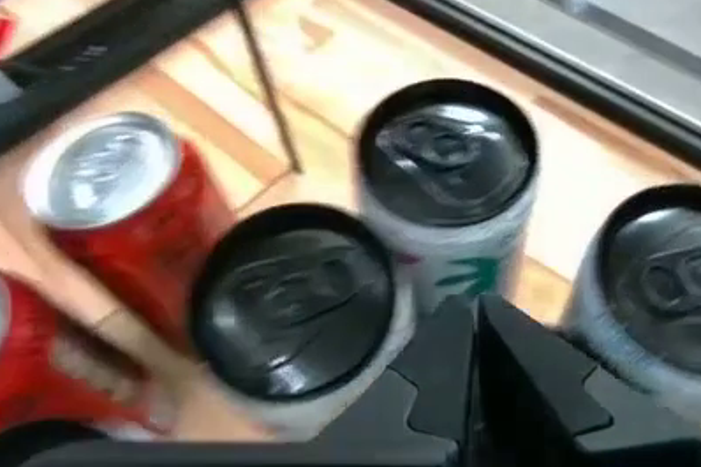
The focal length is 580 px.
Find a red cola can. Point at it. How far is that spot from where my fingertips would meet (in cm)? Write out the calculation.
Where the fingertips would meet: pixel (484, 325), depth: about 10.9 cm
Red cola can: pixel (124, 198), depth: about 20.0 cm
Forward = object depth - fingertip depth = 20.0 - 10.9 = 9.1 cm
Right of the fingertips: about -11.7 cm
Down from the fingertips: about -2.9 cm
Straight-line distance = sqrt(forward^2 + right^2 + down^2) = sqrt(9.1^2 + (-11.7)^2 + (-2.9)^2) = 15.1 cm
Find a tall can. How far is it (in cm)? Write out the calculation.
Location: (450, 140)
Edges: (358, 196), (534, 196)
Span in pixels = 534 - 358 = 176 px
Physical span: about 4.9 cm
Depth = focal length * physical span / span in pixels = 580 * 4.9 / 176 = 16.1 cm
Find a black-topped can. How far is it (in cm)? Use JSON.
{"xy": [691, 312], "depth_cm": 13.6}
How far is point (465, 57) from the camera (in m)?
0.474
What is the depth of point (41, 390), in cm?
18.7
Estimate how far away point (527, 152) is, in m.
0.163
